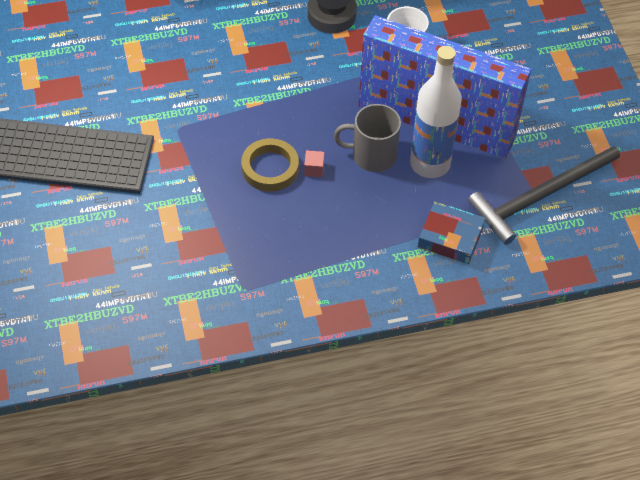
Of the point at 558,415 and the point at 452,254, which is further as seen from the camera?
the point at 558,415

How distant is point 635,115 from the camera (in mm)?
2528

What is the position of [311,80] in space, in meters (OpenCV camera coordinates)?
(-0.017, -0.311, 2.561)

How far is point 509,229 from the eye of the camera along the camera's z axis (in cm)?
234.0

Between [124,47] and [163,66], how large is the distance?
94 millimetres

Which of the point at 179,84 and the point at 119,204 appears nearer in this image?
the point at 119,204

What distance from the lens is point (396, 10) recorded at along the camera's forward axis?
2.540m

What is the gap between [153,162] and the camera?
8.007 feet

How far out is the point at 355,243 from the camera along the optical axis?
234.7cm

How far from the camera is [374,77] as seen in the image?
2.439 metres

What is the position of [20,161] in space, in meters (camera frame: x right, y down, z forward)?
(-0.551, -0.144, 2.414)

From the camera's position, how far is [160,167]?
243.4 centimetres

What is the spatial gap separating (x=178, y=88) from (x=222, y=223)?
1.091 ft

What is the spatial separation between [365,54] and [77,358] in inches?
29.66

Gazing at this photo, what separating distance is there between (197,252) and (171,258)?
0.047 meters

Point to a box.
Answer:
(451, 232)

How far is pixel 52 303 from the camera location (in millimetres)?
2265
